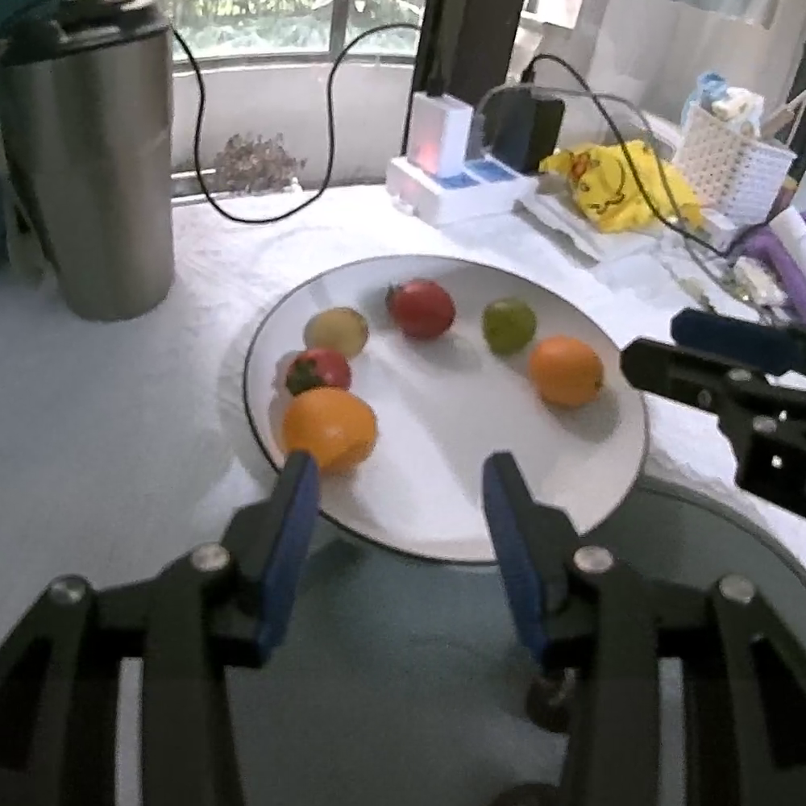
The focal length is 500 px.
For the red tomato at 321,366 to get to the green fruit at 509,322, it must be dragged across the image to the right.
Moving the white basket at 733,173 over to the white plate at 450,402 requires a horizontal shift in the frame to the left.
toward the white basket at 733,173, the camera-relative depth direction for the green fruit at 509,322: farther
Looking at the image, the red tomato at 321,366 is positioned relative to the white basket at 733,173 in this vertical direction: down.
